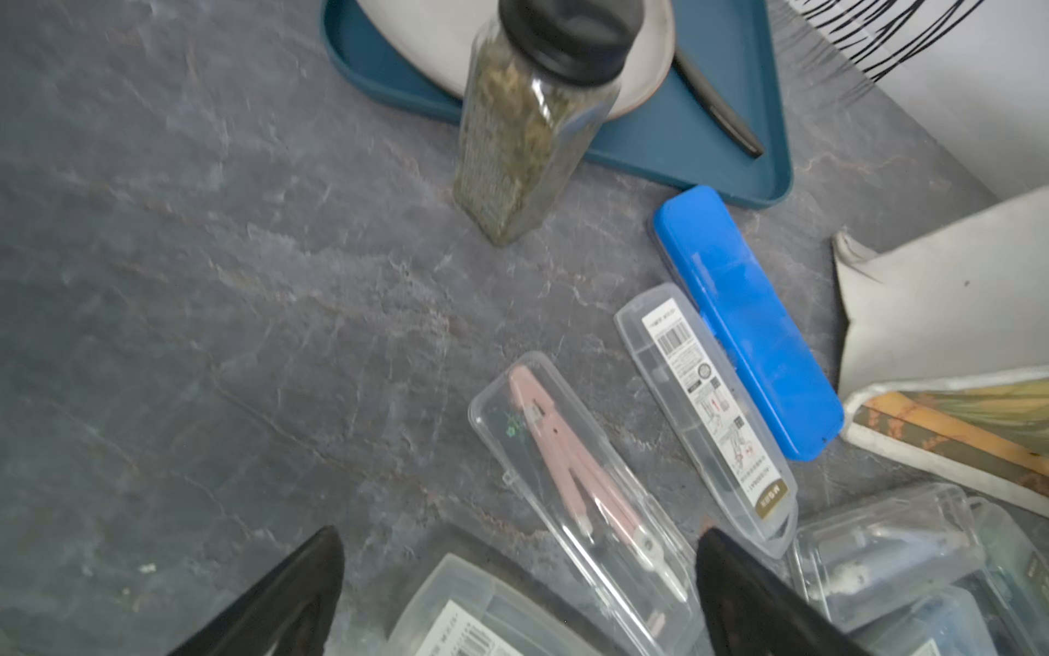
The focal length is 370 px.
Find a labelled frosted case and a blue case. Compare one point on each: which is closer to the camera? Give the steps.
Labelled frosted case: pixel (701, 394), depth ~ 19.0 cm
Blue case: pixel (708, 256), depth ~ 21.6 cm
Compare the depths: 19.0 < 21.6
Closer to the camera: labelled frosted case
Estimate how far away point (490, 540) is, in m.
0.161
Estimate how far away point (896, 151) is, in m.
0.335
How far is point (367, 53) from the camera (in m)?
0.195
